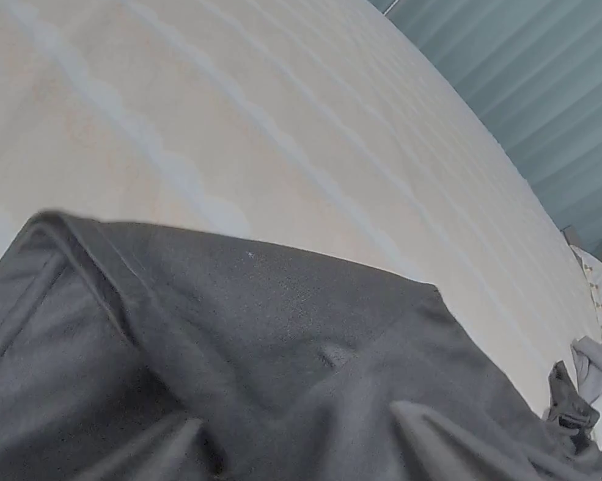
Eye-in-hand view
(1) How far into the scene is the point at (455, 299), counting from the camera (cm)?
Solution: Approx. 23 centimetres.
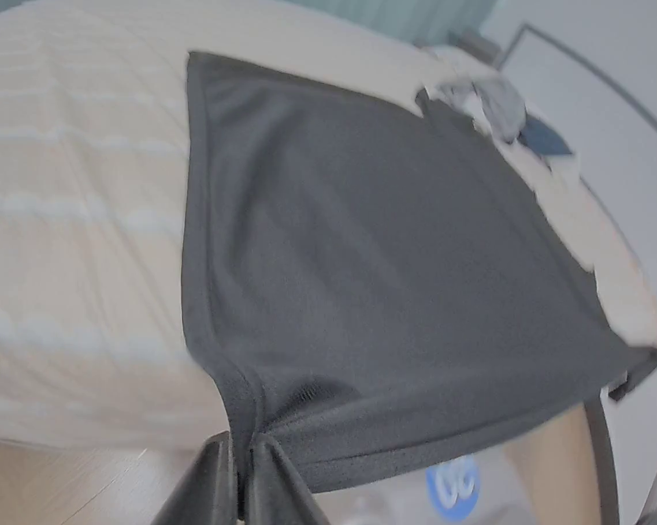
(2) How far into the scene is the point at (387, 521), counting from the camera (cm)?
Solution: Approx. 26 centimetres.
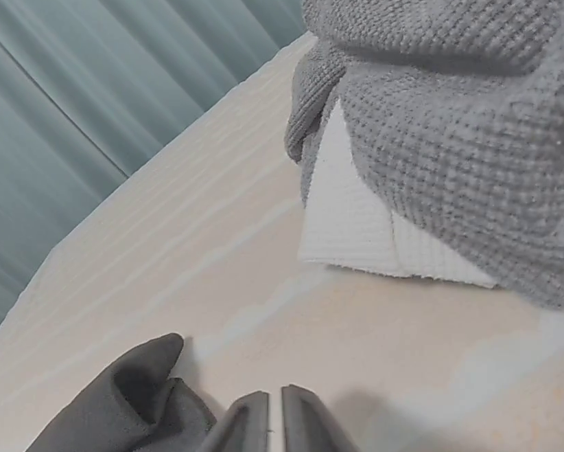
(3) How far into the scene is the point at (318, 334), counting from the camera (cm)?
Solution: Approx. 13 centimetres.
